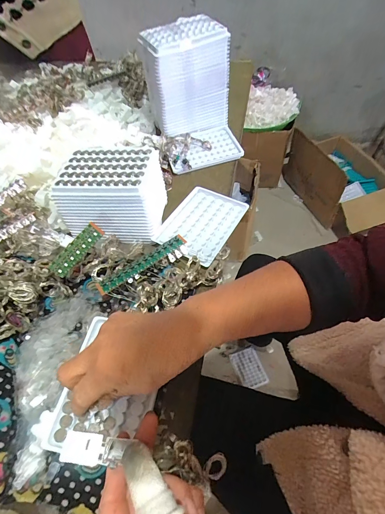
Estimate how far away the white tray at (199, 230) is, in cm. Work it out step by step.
Opposite edges: (225, 195), (184, 255)
True span ≈ 10.7 cm
Span in pixels = sqrt((225 - 184)^2 + (255 - 195)^2) = 73 px
Focal length ≈ 280 px
Distance from the camera = focal length * true span / span in pixels = 280 * 10.7 / 73 = 41.0 cm
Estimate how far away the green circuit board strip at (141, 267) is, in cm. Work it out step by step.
Opposite edges: (99, 291), (184, 239)
True span ≈ 13.0 cm
Span in pixels = sqrt((184 - 99)^2 + (291 - 239)^2) = 100 px
Distance from the camera = focal length * true span / span in pixels = 280 * 13.0 / 100 = 36.4 cm
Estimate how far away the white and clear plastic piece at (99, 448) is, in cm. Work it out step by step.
Opposite edges: (62, 445), (123, 455)
True span ≈ 4.7 cm
Span in pixels = sqrt((123 - 62)^2 + (455 - 445)^2) = 62 px
Distance from the camera = focal length * true span / span in pixels = 280 * 4.7 / 62 = 21.2 cm
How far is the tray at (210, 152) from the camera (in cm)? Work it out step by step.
Opposite edges: (169, 160), (238, 142)
True span ≈ 13.3 cm
Span in pixels = sqrt((238 - 169)^2 + (160 - 142)^2) = 71 px
Distance from the camera = focal length * true span / span in pixels = 280 * 13.3 / 71 = 52.5 cm
